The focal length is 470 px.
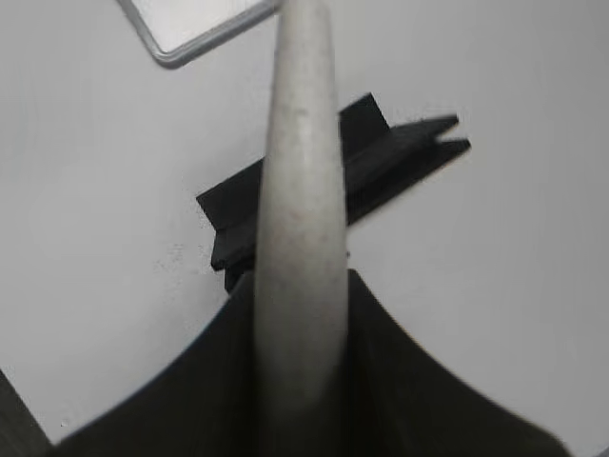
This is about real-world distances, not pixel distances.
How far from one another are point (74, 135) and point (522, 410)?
437 mm

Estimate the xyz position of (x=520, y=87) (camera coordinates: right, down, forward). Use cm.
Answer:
(17.4, -10.1, 38.4)

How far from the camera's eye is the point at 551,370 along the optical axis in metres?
0.420

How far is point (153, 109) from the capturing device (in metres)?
0.346

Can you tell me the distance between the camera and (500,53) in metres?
0.379

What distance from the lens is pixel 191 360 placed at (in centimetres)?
7.9

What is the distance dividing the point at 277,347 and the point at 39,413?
362 mm

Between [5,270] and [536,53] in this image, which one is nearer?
[5,270]

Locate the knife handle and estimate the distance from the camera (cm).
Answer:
(300, 190), 9.0 cm

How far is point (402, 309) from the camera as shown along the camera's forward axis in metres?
0.393

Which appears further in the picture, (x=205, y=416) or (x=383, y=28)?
(x=383, y=28)

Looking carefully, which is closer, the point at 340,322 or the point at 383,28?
the point at 340,322

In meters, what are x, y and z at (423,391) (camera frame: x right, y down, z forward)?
(0.017, 0.027, 0.069)

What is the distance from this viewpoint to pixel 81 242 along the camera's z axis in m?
0.350

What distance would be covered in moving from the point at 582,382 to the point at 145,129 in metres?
0.435

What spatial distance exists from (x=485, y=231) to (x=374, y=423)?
1.181 feet

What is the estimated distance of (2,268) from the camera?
13.55 inches

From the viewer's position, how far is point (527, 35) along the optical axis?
1.246 ft
